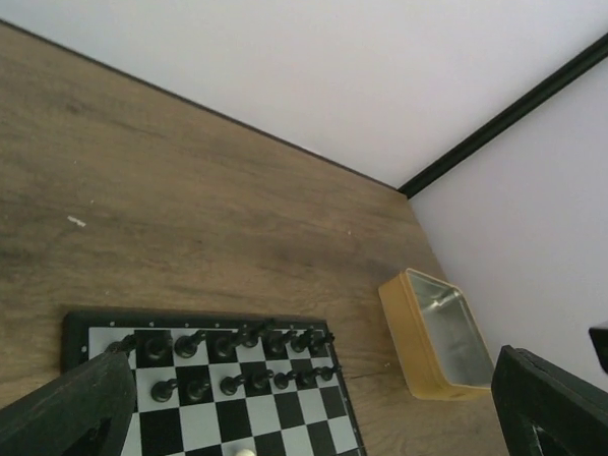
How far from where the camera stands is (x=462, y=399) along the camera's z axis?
2.002ft

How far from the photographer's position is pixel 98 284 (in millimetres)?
337

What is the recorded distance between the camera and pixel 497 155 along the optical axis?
877 mm

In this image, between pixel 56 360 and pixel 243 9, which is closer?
pixel 56 360

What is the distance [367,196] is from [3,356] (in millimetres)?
657

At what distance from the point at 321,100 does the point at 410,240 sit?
347 millimetres

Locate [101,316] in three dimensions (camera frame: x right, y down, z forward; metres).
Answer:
(-0.156, 0.068, 0.308)

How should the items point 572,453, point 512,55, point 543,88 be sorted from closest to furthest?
point 572,453
point 512,55
point 543,88

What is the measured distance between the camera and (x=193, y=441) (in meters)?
0.301

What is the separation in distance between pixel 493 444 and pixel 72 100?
75.1 centimetres

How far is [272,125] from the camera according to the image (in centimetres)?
70.2

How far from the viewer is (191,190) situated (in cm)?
47.7

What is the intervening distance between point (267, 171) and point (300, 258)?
0.151 meters

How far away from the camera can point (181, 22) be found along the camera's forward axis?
1.662 feet

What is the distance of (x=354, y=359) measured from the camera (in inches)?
19.88

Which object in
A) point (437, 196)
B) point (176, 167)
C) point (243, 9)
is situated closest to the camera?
point (176, 167)

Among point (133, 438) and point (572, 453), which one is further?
point (133, 438)

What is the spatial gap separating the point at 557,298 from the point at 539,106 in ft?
1.322

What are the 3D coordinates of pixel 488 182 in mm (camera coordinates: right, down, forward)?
(414, -101, 881)

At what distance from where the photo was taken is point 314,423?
1.265 feet

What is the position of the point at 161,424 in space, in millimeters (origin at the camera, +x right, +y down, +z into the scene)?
(-105, 145, 292)

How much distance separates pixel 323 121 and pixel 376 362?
0.429 metres
